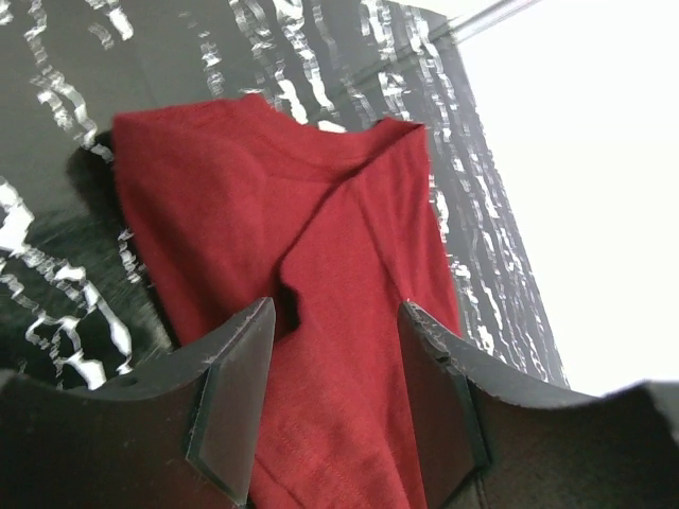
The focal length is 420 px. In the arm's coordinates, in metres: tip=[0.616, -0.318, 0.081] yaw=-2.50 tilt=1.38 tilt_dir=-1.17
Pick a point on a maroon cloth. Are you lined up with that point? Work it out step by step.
Maroon cloth: at (250, 204)
Going straight down, the gripper lands at: (229, 334)
Error right in the picture ≈ -0.016 m, ignoring height (the point only appears right of the landing spot because of the viewpoint)
Error up in the picture ≈ 0.050 m
Picture right, in the arm's axes = (cos(yaw), sin(yaw)) = (cos(-2.50), sin(-2.50)) = (-0.801, -0.598)
Picture up, in the arm's axes = (-sin(yaw), cos(yaw)) = (0.598, -0.801)
Move = error right × picture right + error up × picture up = -0.016 × (-0.801, -0.598) + 0.050 × (0.598, -0.801) = (0.043, -0.030) m
New position = tip + move = (0.616, -0.318) + (0.043, -0.030) = (0.659, -0.348) m
Length of the move = √(0.043² + (-0.030)²) = 0.052 m
Lined up (within 0.02 m)? 0.052 ≥ 0.02, so no
